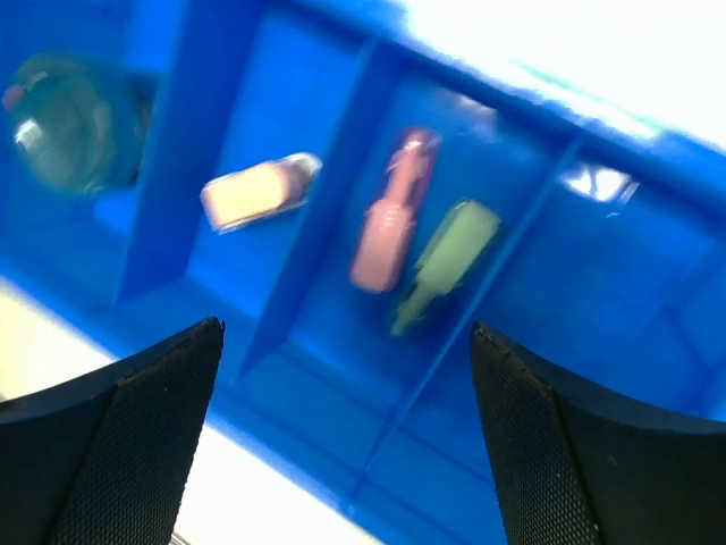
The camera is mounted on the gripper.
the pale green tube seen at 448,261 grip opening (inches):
0.9
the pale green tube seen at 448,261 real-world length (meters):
0.083
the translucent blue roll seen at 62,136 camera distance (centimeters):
20.0
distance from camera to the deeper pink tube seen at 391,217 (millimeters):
223
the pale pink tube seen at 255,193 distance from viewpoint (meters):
0.217
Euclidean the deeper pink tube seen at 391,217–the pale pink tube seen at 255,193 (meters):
0.068
